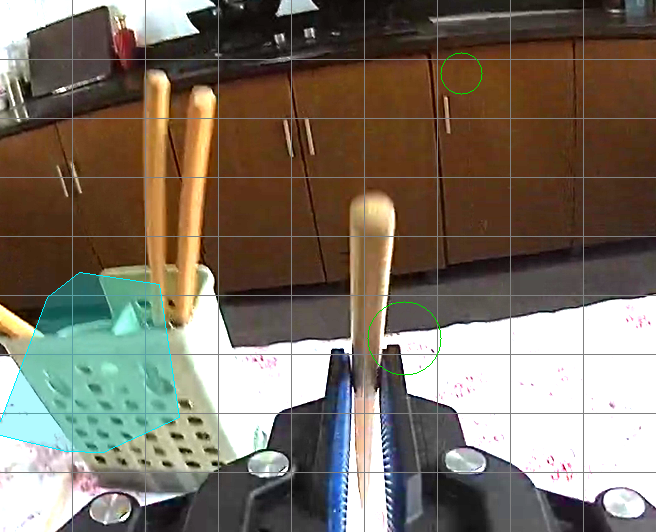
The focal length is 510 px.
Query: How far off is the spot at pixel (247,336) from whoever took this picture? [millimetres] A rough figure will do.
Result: around 1500 mm
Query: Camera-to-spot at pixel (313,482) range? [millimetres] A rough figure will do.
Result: around 79 mm
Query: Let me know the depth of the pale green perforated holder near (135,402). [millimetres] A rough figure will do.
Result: around 268 mm
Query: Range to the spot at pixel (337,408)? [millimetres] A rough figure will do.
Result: around 98 mm
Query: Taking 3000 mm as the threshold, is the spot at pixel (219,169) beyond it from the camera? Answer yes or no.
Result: no
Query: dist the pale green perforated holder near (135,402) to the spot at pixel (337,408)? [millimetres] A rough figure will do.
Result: around 208 mm
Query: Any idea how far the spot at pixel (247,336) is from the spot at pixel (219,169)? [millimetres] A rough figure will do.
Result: around 494 mm
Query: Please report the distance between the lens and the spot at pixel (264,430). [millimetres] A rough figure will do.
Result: around 355 mm
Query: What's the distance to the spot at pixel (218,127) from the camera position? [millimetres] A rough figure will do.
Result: around 1360 mm
